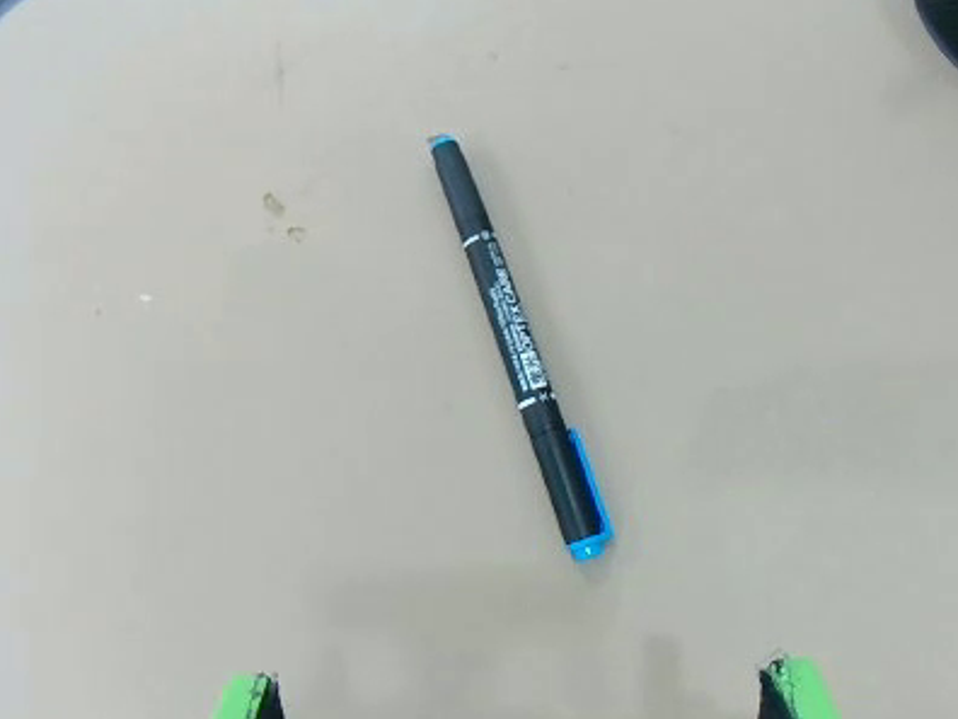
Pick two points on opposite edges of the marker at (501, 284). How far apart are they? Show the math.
True size ≈ 13.3 cm
Edges: (449, 135), (596, 558)
Size in the image = √((596 - 449)² + (558 - 135)²) = 448 px
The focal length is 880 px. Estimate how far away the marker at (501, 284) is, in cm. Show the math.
Distance from the camera = focal length × true size / size in the image = 880 × 13.3 / 448 = 26.1 cm
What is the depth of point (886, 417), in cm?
23.7
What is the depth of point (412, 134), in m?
0.268
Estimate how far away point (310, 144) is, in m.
0.273
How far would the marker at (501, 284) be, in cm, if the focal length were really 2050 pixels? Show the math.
Distance from the camera = focal length × true size / size in the image = 2050 × 13.3 / 448 = 60.9 cm
